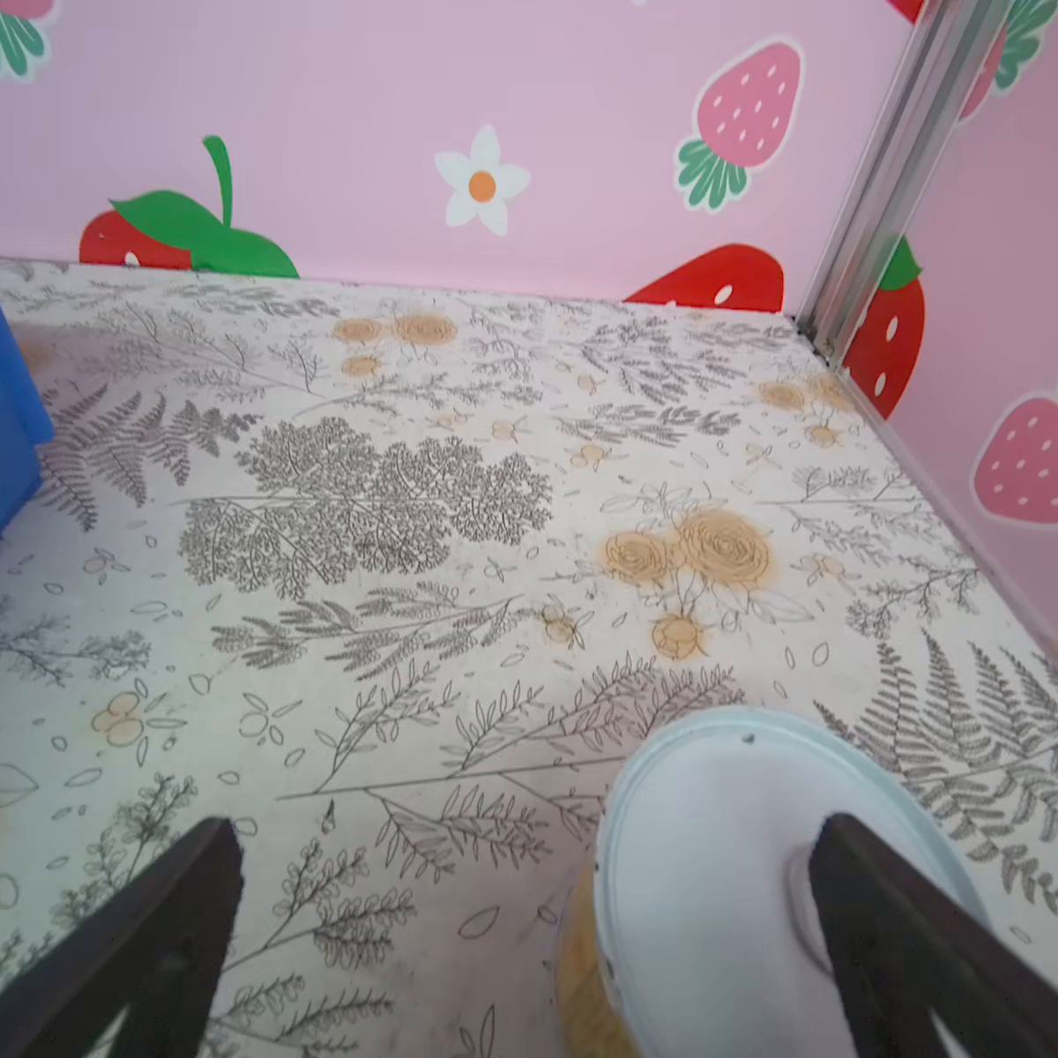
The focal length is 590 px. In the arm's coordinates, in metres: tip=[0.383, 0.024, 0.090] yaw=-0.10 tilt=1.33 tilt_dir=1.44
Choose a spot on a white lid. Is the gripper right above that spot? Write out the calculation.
White lid: pixel (705, 861)
Where the gripper would land: (488, 995)
Error right in the image ≈ 0.038 m
Error up in the image ≈ 0.007 m
Image right, in the arm's axes = (cos(yaw), sin(yaw)) = (cos(-0.10), sin(-0.10)) = (0.995, -0.100)
Image up, in the arm's axes = (-sin(yaw), cos(yaw)) = (0.100, 0.995)
Move = error right × image right + error up × image up = 0.038 × (0.995, -0.100) + 0.007 × (0.100, 0.995) = (0.039, 0.003) m
New position = tip + move = (0.383, 0.024) + (0.039, 0.003) = (0.422, 0.027) m
Distance to move = √(0.039² + 0.003²) = 0.039 m
Lined up (within 0.02 m)? 0.039 ≥ 0.02, so no
